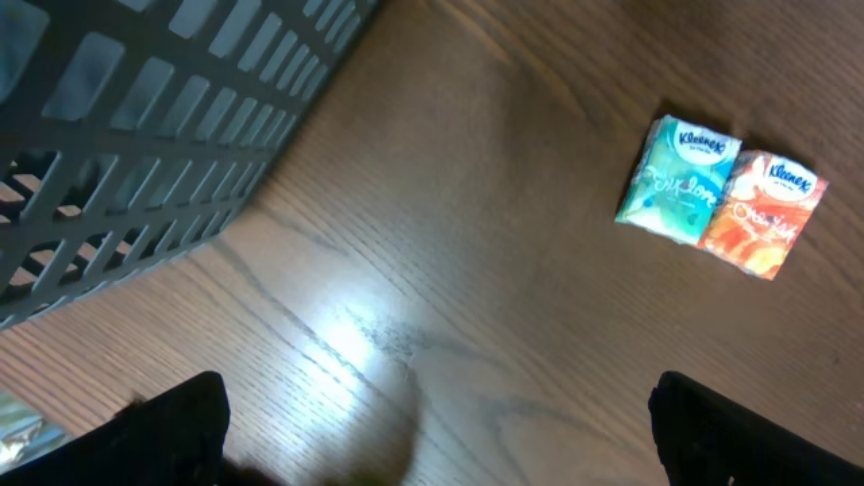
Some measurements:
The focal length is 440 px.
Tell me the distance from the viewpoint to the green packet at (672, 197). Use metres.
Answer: Its depth is about 0.284 metres.
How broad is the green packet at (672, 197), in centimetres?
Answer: It measures about 5.5 centimetres.
